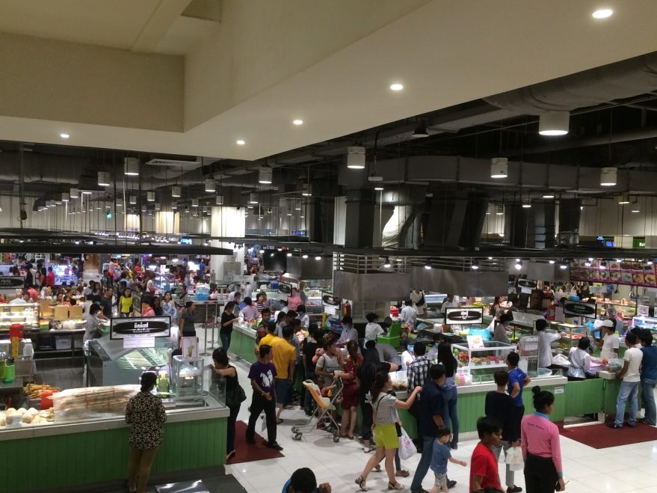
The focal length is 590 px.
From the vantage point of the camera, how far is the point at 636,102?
8.02 meters

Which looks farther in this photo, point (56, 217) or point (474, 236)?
point (56, 217)

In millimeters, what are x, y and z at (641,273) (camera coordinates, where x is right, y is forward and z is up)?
(10595, 20165, -916)

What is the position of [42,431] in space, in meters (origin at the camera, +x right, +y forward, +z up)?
(-3.20, 6.48, -2.06)

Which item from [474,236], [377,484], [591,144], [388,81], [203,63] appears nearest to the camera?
[388,81]

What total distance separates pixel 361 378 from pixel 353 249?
215 centimetres

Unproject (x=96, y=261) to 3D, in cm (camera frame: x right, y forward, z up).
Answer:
(-1027, 2586, -66)

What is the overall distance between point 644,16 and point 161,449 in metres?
6.77

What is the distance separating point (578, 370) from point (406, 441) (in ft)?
16.0

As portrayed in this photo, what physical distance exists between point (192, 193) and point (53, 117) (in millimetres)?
16676

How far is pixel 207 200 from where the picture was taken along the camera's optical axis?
22.1 m

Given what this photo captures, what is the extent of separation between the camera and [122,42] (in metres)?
4.20

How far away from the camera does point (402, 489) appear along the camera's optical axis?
7.26 m

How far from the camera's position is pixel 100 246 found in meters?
7.36

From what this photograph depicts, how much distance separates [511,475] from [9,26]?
23.2ft

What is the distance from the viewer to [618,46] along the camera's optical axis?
7.69 feet

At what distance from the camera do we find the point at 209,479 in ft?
23.9

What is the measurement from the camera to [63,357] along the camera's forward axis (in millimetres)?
13758

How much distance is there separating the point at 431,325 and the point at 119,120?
1379 cm

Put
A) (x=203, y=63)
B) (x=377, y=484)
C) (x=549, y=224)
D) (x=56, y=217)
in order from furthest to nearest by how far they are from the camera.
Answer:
1. (x=56, y=217)
2. (x=549, y=224)
3. (x=377, y=484)
4. (x=203, y=63)

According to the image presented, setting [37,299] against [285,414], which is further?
[37,299]

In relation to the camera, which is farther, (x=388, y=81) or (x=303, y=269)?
(x=303, y=269)

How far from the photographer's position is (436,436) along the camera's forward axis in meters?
7.01
